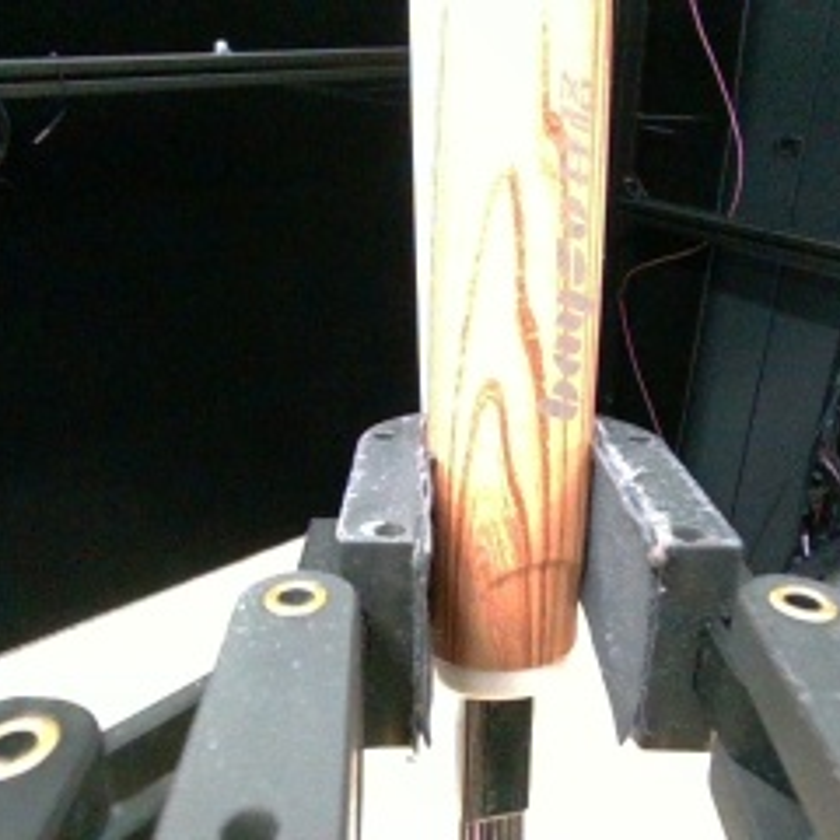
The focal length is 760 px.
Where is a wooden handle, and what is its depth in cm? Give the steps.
Position in the image: (509, 57)
Endpoints: (428, 336), (596, 336)
Apparent span = 596 − 428 = 168 px
Actual span ≈ 2.0 cm
Depth = focal length × actual span / apparent span = 760 × 2.0 / 168 = 9.0 cm
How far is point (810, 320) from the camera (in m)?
1.286
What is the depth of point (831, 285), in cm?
123.7
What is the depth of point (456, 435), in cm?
9.3
